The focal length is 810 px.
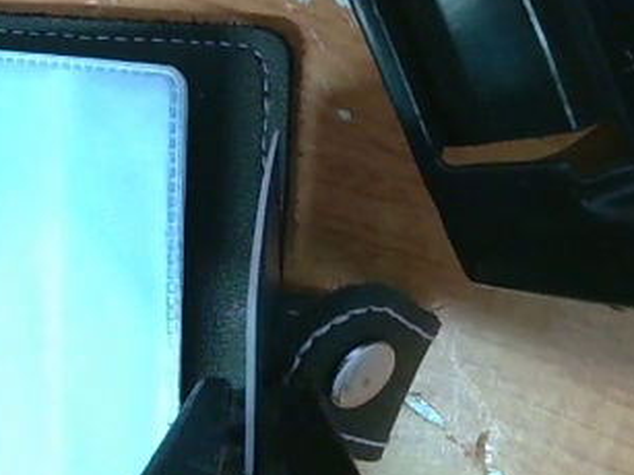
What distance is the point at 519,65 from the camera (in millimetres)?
74

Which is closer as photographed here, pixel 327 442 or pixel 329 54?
pixel 327 442

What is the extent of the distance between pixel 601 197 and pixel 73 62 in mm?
79

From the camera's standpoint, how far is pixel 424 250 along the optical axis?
0.407ft

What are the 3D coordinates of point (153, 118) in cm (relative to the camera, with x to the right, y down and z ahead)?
(-2.4, -1.7, 11.5)

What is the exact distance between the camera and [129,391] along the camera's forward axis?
0.423ft

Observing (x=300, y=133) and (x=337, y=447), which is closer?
(x=337, y=447)

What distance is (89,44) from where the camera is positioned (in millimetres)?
120

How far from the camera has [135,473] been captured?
0.441ft

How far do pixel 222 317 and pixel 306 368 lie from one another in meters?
0.02

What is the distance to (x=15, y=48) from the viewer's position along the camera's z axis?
121 mm

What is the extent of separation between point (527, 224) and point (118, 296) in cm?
6.9

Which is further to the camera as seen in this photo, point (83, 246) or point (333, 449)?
point (83, 246)

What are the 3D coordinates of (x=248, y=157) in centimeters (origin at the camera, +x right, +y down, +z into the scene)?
(-1.0, -1.2, 12.1)

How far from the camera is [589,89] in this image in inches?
2.80

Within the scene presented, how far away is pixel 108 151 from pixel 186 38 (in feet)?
0.07

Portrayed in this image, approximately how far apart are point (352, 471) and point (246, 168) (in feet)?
0.20

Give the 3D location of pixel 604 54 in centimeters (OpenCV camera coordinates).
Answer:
(2.5, -1.6, 7.0)

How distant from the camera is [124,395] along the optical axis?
12.9cm

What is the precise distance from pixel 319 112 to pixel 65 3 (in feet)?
0.15

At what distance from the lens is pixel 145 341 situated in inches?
4.96
